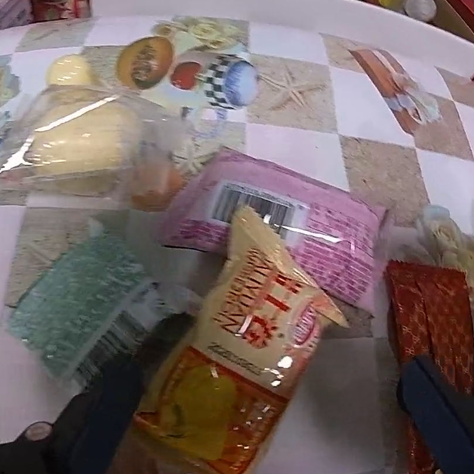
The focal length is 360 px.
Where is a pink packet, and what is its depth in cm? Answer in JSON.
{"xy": [328, 229], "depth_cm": 15.1}
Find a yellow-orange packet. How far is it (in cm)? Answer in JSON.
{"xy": [214, 401], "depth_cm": 11.7}
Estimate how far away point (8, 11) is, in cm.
24.1
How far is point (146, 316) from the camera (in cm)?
12.7
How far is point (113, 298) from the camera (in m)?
0.13
